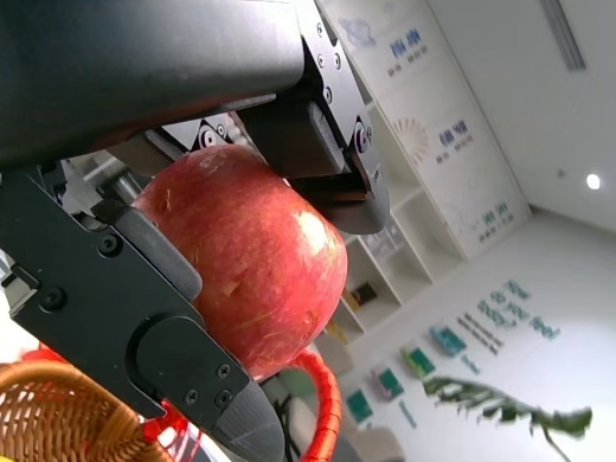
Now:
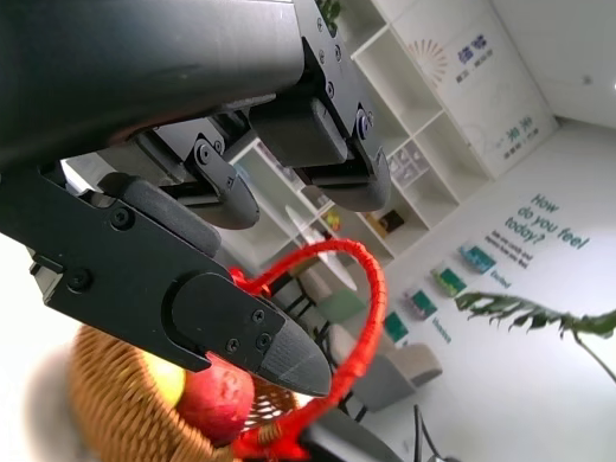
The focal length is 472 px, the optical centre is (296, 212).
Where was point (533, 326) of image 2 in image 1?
[503, 419]
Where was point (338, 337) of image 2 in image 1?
[298, 412]
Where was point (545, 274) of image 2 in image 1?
[515, 362]
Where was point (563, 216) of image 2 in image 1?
[534, 304]
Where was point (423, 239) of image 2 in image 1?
[394, 316]
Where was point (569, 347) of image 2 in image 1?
[539, 446]
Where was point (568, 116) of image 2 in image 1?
[542, 206]
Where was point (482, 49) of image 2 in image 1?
[463, 134]
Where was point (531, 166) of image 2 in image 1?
[505, 251]
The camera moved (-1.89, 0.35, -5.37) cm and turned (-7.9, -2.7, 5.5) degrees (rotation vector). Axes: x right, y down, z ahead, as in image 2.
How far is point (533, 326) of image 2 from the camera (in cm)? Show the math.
Same point in image 1: (503, 419)
Lens distortion: small
Without the rotation = (503, 419) rotated by (7.9, 2.7, -5.5) degrees = (535, 328)
Disparity in x = 535 − 533 = 2 px, too small to triangulate
Estimated depth ≈ 176.3 cm
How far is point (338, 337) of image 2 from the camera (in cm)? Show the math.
Same point in image 1: (298, 412)
Lens distortion: small
Without the rotation = (298, 412) rotated by (7.9, 2.7, -5.5) degrees = (335, 337)
Disparity in x = 335 − 338 = -3 px, too small to triangulate
Estimated depth ≈ 302.3 cm
